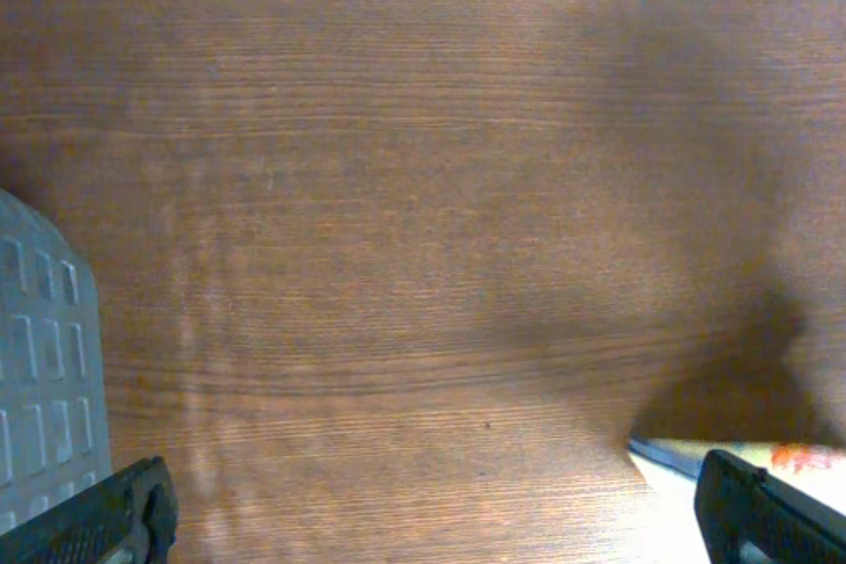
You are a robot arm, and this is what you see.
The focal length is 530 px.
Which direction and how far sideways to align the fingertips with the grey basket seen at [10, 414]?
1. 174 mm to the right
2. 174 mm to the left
2

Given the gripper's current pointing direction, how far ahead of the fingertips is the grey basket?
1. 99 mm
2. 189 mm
1

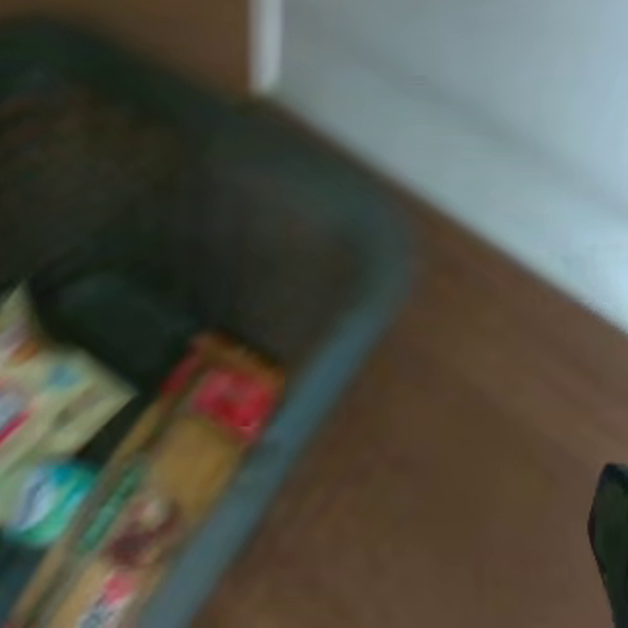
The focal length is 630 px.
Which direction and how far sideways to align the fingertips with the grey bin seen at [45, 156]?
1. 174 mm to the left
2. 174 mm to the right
1

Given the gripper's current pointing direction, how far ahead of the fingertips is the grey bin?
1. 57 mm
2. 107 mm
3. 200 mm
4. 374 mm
4

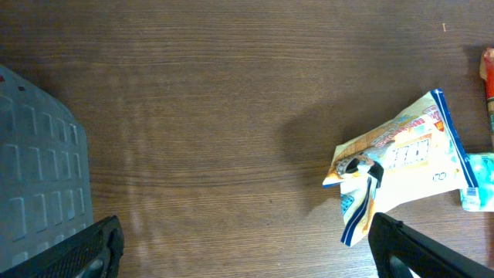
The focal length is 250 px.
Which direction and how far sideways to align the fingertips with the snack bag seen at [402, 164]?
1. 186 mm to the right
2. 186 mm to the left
1

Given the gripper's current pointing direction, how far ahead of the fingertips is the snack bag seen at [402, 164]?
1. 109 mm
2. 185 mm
2

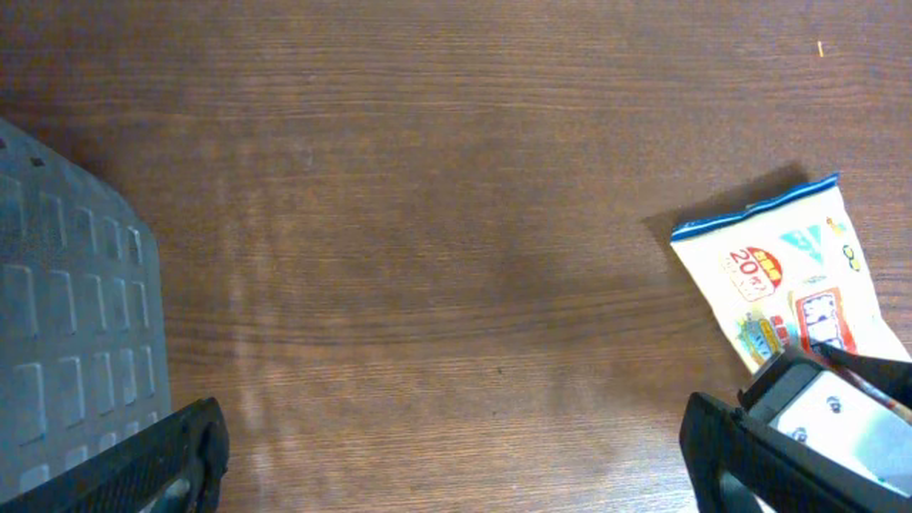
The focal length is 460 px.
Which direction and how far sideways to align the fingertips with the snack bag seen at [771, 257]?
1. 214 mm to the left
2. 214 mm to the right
2

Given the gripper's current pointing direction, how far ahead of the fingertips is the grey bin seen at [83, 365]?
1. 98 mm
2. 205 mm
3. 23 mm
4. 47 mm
1

